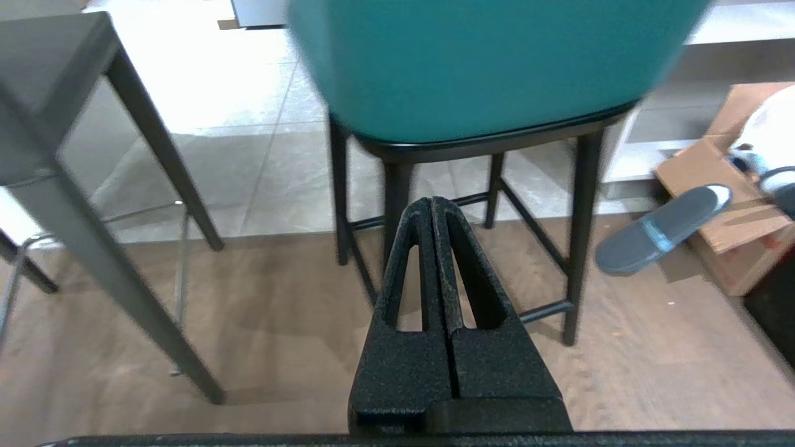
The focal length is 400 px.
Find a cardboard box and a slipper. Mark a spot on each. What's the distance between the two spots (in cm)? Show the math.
Cardboard box: pixel (721, 179), depth ≈ 85.4 cm
Slipper: pixel (662, 226), depth ≈ 87.1 cm
Offset across the image ≈ 15.5 cm
Depth offset = 87.1 − 85.4 = 1.7 cm
Straight-line distance = √(offset across the image² + depth offset²) = √(15.5² + 1.7²) = 15.6 cm
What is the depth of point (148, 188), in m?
1.21
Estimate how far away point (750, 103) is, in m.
0.87
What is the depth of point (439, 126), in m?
0.36
